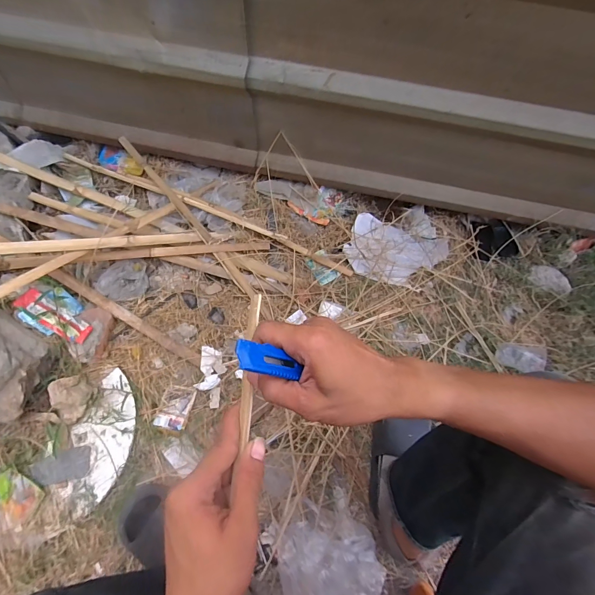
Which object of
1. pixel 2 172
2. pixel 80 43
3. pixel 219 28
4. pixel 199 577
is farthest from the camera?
pixel 2 172

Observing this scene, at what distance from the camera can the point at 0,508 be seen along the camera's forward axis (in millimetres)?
667

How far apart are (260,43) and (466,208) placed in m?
0.711

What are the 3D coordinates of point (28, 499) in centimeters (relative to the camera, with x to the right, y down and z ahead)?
(-53.2, 39.5, 67.0)

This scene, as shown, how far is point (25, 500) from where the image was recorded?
672 millimetres

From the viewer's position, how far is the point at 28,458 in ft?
2.330

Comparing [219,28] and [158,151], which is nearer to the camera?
[219,28]

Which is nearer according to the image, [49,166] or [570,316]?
[570,316]

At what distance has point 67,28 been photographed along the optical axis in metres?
0.750

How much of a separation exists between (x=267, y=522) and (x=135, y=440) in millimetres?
328

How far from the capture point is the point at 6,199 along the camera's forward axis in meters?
0.863

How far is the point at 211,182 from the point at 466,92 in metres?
0.682

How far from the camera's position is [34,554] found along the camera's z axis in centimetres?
63.7

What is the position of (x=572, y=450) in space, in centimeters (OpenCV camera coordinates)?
(20.5, 11.3, 25.8)

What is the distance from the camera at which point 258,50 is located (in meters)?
0.717

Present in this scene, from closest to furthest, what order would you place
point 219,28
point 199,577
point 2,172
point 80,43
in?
point 199,577 → point 219,28 → point 80,43 → point 2,172

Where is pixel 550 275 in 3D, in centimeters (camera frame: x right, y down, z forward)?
(69.3, -6.2, 92.7)

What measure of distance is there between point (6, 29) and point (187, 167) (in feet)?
1.649

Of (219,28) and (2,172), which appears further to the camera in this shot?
(2,172)

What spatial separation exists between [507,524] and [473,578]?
0.077m

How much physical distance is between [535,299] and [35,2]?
1406 millimetres

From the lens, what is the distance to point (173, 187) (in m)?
0.950

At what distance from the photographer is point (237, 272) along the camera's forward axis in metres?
0.890
